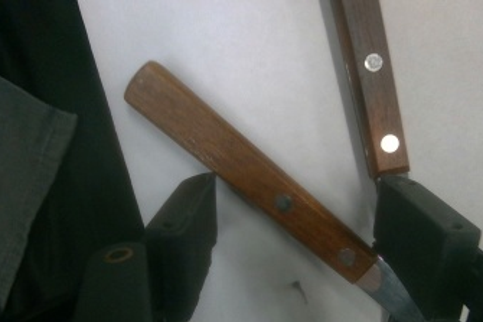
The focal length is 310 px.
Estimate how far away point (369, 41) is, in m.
0.105
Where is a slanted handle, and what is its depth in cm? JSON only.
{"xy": [250, 169], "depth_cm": 10.4}
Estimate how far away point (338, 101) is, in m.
0.113
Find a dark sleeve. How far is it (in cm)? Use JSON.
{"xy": [13, 188], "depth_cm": 15.7}
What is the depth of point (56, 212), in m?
0.159
